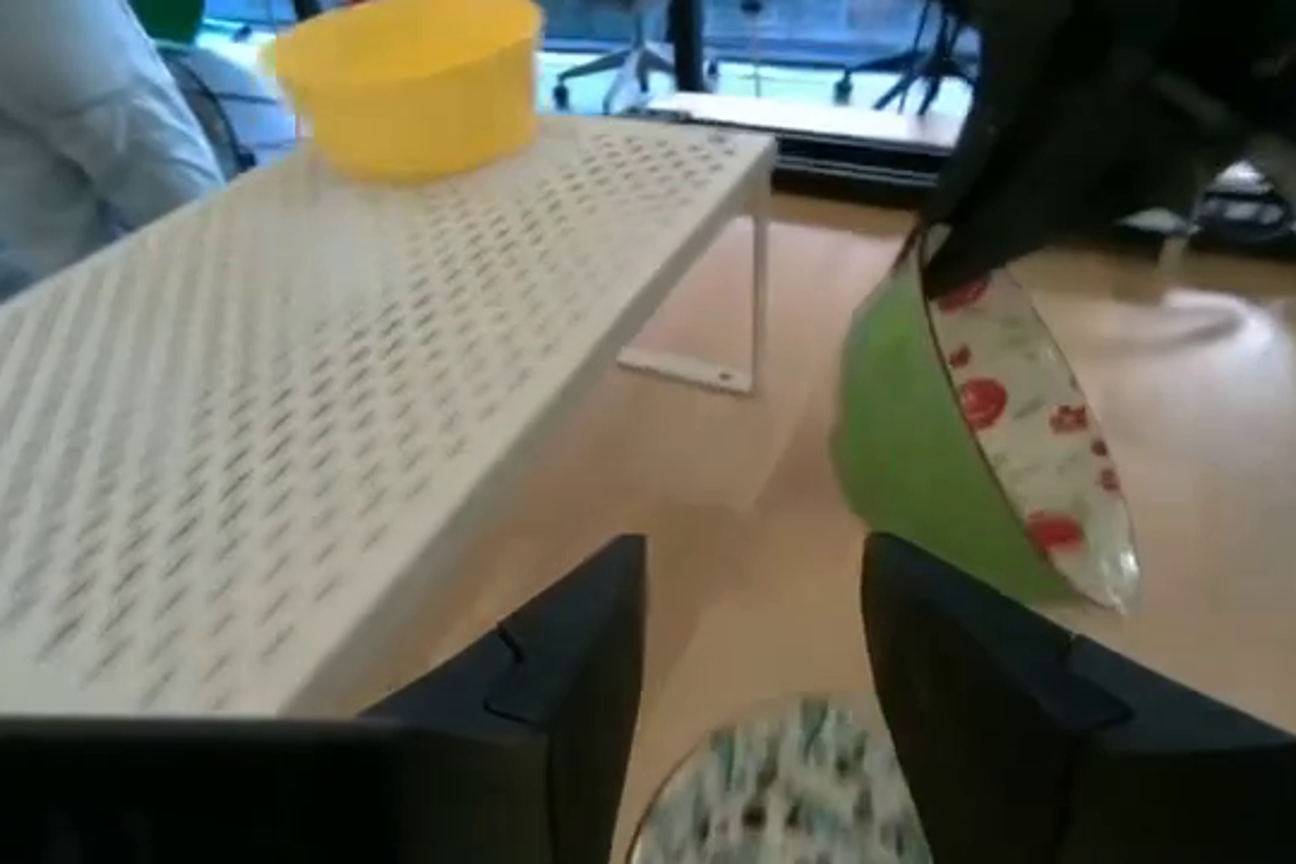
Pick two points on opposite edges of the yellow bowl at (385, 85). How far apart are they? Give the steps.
Physical span ≈ 9.6 cm
Opposite edges: (289, 91), (534, 91)
Span in pixels = 534 - 289 = 245 px
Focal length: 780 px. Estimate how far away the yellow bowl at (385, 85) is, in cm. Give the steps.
Depth = focal length · physical span / span in pixels = 780 · 9.6 / 245 = 30.6 cm
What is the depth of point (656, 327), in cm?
47.8
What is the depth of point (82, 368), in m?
0.25
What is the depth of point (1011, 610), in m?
0.08
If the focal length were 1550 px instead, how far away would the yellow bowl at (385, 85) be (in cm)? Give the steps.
Depth = focal length · physical span / span in pixels = 1550 · 9.6 / 245 = 60.7 cm
